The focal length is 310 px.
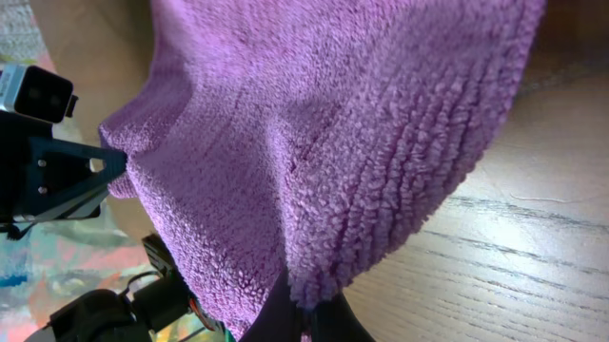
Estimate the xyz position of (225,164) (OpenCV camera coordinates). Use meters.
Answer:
(-0.047, -0.003, 0.190)

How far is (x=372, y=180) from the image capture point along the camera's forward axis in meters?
0.095

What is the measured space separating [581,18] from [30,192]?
32.6cm

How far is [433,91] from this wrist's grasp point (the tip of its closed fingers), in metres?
0.074

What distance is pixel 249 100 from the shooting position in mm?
202

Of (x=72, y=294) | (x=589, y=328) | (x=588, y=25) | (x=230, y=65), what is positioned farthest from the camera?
(x=72, y=294)

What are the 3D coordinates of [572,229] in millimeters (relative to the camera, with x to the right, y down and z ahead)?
(102, 23, 115)

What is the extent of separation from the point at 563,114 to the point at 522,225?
47 millimetres

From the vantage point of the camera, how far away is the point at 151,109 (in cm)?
25.3

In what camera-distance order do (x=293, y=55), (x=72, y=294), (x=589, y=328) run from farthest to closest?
(x=72, y=294), (x=293, y=55), (x=589, y=328)

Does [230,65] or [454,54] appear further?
[230,65]

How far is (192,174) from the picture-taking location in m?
0.195

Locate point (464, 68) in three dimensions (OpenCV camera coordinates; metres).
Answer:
(0.053, -0.033, 0.099)

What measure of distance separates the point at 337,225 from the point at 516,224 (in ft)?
0.291

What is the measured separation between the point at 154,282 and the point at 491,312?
0.425m

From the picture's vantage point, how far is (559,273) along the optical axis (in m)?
0.122

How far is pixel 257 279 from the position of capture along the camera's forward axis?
13.8cm

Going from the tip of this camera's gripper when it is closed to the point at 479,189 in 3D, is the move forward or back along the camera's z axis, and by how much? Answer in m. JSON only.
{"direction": "forward", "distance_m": 0.039}

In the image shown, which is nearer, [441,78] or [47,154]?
[441,78]

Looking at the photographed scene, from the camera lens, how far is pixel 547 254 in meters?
0.123

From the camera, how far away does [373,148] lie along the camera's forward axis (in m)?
0.101

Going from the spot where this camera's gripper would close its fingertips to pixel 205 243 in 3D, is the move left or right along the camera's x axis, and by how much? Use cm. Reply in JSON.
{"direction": "left", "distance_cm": 5.0}

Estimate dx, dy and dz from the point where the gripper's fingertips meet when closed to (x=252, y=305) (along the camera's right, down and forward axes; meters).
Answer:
(-0.021, 0.024, 0.039)

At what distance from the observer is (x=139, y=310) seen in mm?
399

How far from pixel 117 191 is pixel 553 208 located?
0.898ft

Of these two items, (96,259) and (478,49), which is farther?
(96,259)
